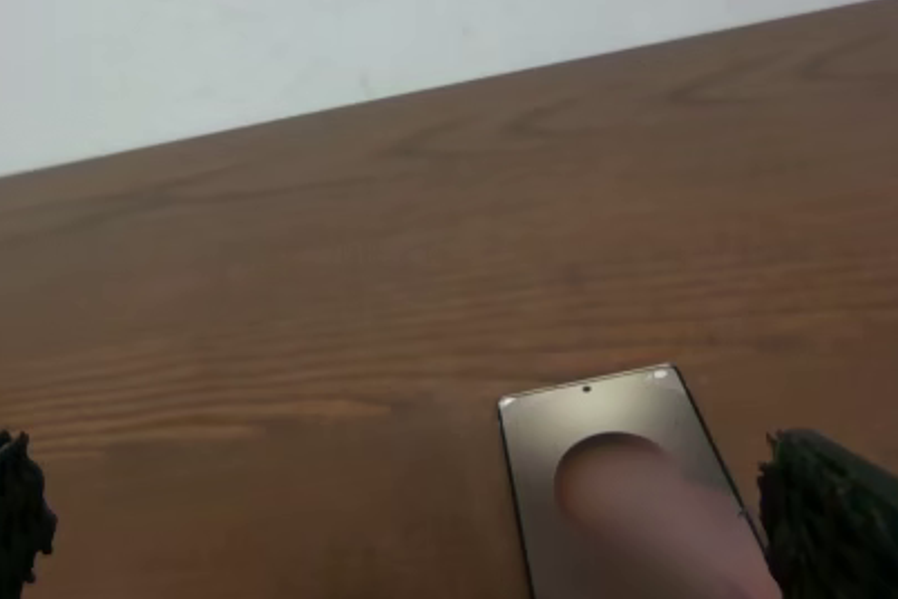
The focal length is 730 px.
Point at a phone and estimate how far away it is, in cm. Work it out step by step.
Location: (637, 528)
Endpoints: (521, 527), (734, 488)
Size in pixels = sqrt((734 - 521)^2 + (527 - 488)^2) = 217 px
Real size ≈ 7.7 cm
Distance = focal length * real size / size in pixels = 730 * 7.7 / 217 = 25.9 cm
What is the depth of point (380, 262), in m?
0.42
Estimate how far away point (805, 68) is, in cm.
50.5
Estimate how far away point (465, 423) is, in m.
0.31
